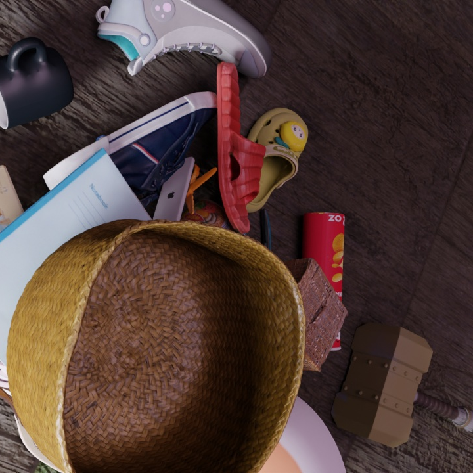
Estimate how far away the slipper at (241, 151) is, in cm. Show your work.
Edges: (235, 66), (237, 231)
Actual size across the view ≈ 23.7 cm
Apparent size = √((237 − 235)² + (231 − 66)²) = 165 px
Focal length ≈ 600 px
Distance from the camera = focal length × actual size / apparent size = 600 × 23.7 / 165 = 86.2 cm
